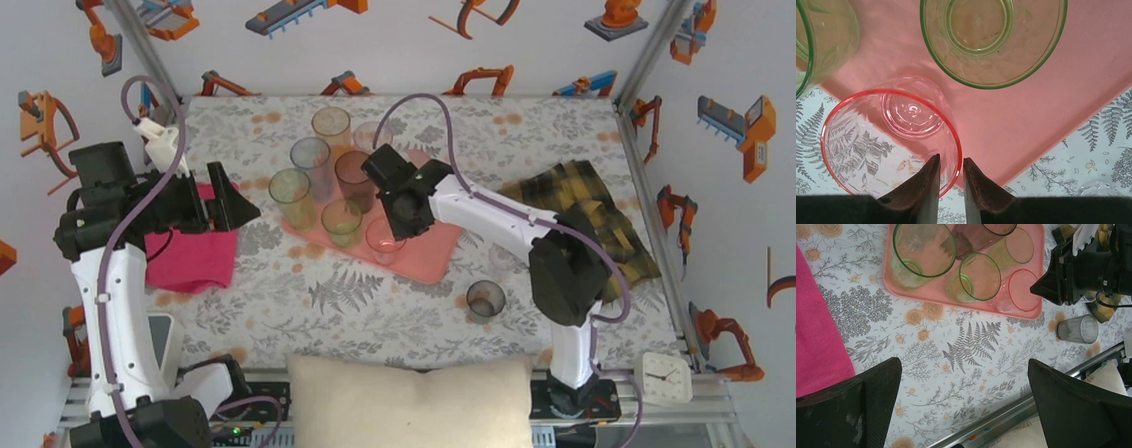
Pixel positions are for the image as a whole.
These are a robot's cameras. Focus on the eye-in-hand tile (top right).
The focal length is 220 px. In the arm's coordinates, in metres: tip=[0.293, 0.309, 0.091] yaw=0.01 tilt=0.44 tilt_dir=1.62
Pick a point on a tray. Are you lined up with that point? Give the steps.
Tray: at (1026, 128)
Where the gripper would land: (954, 120)
Error right in the image: about 0.073 m
Error up in the image: about -0.008 m
Image right, in the arm's axes = (cos(yaw), sin(yaw)) = (cos(0.01), sin(0.01)) = (1.000, 0.010)
Image up, in the arm's axes = (-sin(yaw), cos(yaw)) = (-0.010, 1.000)
Move = error right * image right + error up * image up = 0.073 * (1.000, 0.010) + (-0.008) * (-0.010, 1.000) = (0.073, -0.007) m
Goal = tip + move = (0.293, 0.309) + (0.073, -0.007) = (0.366, 0.302) m
Distance to move = sqrt(0.073^2 + (-0.007)^2) = 0.073 m
Lined up (within 0.02 m)? 0.073 >= 0.02, so no
